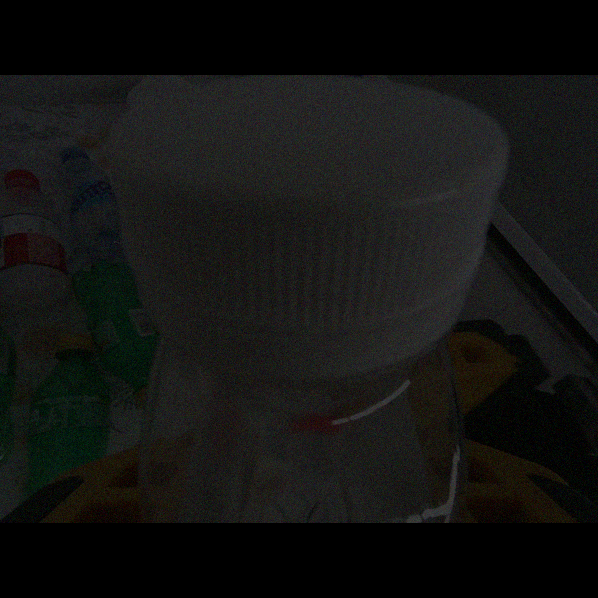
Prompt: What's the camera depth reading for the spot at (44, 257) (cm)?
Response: 34.5 cm.

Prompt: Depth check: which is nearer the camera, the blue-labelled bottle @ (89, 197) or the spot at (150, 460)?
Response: The spot at (150, 460), I think.

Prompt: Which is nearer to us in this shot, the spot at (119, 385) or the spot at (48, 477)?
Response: That's the spot at (48, 477).

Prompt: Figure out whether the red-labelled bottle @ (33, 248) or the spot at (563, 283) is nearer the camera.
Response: The red-labelled bottle @ (33, 248) is the nearer one.

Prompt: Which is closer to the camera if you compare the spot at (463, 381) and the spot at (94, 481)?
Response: It's the spot at (94, 481).

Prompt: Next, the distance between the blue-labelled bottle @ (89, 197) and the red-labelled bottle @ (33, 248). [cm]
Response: Around 8.4 cm.

